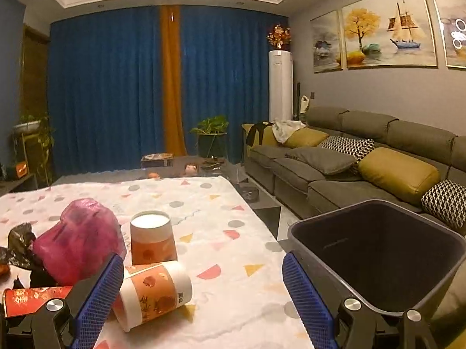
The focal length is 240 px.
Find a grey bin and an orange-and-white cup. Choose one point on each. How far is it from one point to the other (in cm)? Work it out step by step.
Grey bin: pixel (390, 257), depth ≈ 33.5 cm
Orange-and-white cup: pixel (152, 238), depth ≈ 29.0 cm
Offset across the image ≈ 41.6 cm
Depth offset = 33.5 - 29.0 = 4.5 cm
Distance = √(offset across the image² + depth offset²) = √(41.6² + 4.5²) = 41.8 cm
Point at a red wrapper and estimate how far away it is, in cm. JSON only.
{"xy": [20, 301], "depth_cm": 17.1}
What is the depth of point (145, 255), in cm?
29.4
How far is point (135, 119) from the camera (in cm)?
315.0
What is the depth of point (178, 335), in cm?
22.3
